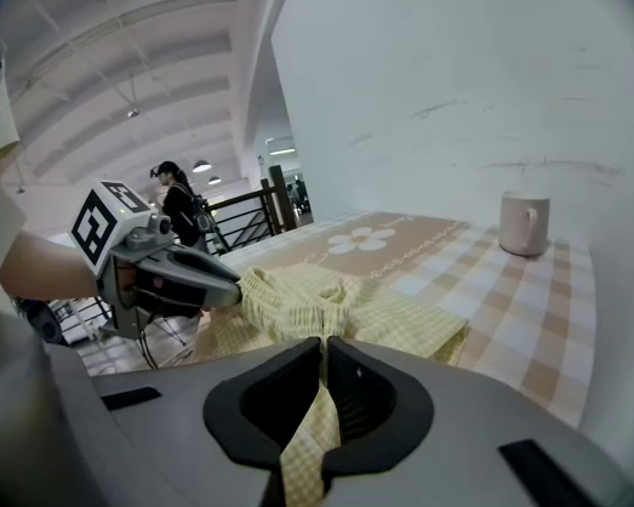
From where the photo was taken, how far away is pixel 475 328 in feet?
0.45

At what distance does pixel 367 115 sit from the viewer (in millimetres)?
521

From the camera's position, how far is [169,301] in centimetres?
14.6

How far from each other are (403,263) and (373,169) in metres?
0.46

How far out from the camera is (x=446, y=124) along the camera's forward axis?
12.50 inches

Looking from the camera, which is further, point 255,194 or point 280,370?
point 255,194

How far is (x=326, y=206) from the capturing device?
1.07 m

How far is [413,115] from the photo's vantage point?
0.38 m

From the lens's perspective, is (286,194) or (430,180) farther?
(286,194)

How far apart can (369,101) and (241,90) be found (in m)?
2.65

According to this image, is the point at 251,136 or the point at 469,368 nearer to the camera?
the point at 469,368

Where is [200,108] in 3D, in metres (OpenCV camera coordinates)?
(-2.770, -3.387, 3.207)

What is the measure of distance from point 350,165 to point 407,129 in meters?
0.32

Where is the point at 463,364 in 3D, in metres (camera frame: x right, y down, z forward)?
(0.122, 0.094, 0.114)

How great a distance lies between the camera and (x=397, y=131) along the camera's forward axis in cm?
45.3

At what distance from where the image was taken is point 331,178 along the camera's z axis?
89.8 cm

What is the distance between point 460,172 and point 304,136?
3.034ft

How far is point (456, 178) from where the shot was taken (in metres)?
0.36

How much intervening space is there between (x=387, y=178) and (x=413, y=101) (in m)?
0.26

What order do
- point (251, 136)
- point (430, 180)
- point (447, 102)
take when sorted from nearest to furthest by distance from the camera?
1. point (447, 102)
2. point (430, 180)
3. point (251, 136)

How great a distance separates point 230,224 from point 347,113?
311.2 centimetres

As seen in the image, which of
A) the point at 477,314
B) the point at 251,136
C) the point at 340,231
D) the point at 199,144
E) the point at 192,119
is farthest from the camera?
the point at 199,144

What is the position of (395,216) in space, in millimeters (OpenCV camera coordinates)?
(254, -119, 555)
